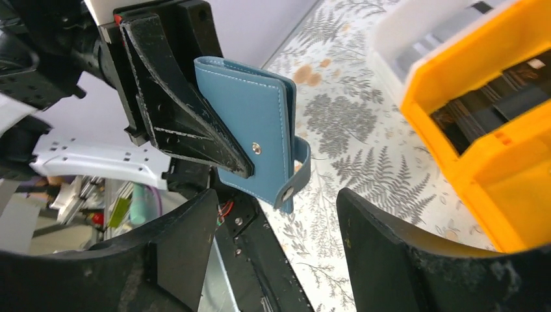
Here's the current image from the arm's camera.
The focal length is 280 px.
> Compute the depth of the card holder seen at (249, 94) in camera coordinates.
16.5 cm
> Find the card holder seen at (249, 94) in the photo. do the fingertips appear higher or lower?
lower
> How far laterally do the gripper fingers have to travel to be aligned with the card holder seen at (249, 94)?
left by 1.6 cm
